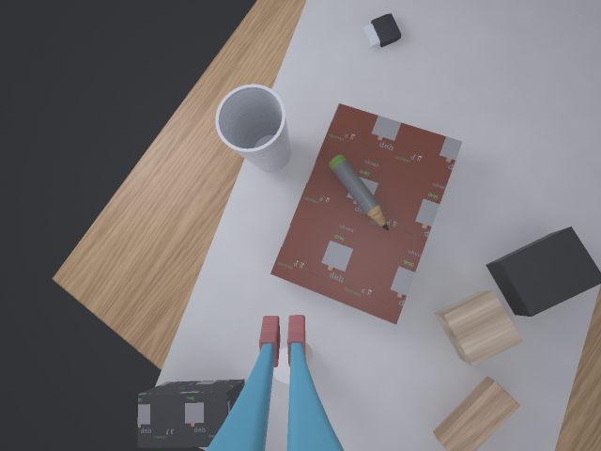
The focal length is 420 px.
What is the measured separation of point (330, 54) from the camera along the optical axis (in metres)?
0.490

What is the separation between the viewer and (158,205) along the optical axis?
0.487 metres

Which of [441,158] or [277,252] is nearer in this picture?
[441,158]

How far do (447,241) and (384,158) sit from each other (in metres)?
0.109

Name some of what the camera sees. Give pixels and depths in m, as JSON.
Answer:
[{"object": "cup", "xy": [255, 126], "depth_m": 0.454}, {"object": "plug", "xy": [382, 31], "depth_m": 0.475}, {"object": "cube", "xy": [478, 327], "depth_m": 0.373}, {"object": "marker", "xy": [357, 190], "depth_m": 0.410}, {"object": "block", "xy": [476, 417], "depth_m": 0.381}, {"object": "book", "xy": [347, 236], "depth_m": 0.421}]

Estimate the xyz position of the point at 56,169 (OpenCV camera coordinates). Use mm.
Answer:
(-744, -171, 1281)

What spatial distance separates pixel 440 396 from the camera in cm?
41.2

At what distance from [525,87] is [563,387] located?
307mm

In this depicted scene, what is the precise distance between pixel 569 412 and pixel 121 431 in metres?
1.097

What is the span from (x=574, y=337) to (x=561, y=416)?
0.245 feet

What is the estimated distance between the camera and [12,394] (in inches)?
46.45

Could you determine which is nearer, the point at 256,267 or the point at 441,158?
the point at 441,158

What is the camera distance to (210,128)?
0.494 meters

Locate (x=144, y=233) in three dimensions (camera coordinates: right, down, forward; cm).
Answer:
(-18.0, 0.9, 48.3)

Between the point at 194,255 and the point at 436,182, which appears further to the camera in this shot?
the point at 194,255

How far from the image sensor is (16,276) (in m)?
1.239

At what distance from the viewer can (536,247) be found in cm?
38.4

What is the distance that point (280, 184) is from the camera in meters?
0.471
